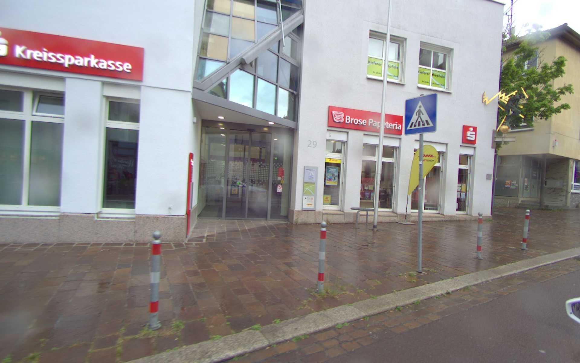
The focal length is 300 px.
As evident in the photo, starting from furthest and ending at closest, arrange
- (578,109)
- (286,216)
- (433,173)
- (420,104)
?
1. (578,109)
2. (433,173)
3. (286,216)
4. (420,104)

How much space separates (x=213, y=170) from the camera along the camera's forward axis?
9652 mm

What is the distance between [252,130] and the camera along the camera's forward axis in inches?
463

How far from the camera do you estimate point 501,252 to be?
281 inches

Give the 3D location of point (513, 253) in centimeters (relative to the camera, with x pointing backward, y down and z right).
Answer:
(-696, 157, 517)

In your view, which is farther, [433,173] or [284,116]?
[433,173]

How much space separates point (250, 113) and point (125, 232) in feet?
15.1

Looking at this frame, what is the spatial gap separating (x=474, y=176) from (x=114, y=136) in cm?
1241

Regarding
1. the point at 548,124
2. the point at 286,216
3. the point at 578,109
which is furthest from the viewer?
the point at 578,109

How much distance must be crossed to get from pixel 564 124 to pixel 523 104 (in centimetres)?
956

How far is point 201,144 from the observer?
10.8m

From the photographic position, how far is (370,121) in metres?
10.3

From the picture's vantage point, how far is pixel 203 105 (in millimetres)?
8109

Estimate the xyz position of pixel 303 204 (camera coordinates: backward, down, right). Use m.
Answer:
(-9.75, 0.66, 0.38)

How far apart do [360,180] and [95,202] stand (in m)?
8.47

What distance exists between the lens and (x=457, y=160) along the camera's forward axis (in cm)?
1328

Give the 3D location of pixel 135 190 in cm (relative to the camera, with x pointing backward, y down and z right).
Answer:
(-622, 14, -327)

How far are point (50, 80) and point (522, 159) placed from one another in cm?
2722

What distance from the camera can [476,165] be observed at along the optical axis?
11.9 meters

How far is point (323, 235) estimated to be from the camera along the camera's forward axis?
1007 cm

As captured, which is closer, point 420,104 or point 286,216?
point 420,104

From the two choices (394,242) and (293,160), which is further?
(394,242)

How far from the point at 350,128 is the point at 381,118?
149 cm
